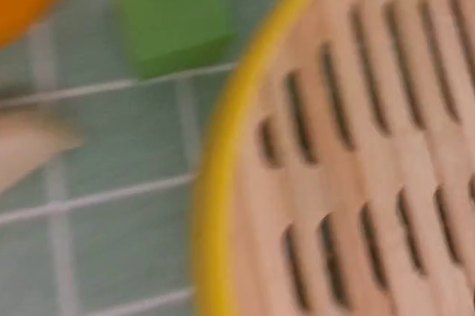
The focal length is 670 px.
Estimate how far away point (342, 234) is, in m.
0.231
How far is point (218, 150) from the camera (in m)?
0.196
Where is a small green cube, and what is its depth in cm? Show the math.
Pixel: (173, 11)
Edges: (121, 25), (225, 1)
Apparent size = sqrt((225 - 121)**2 + (25 - 1)**2) = 107 px
True size ~ 3.7 cm
Distance from the camera = focal length * true size / apparent size = 670 * 3.7 / 107 = 23.2 cm
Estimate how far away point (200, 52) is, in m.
0.242
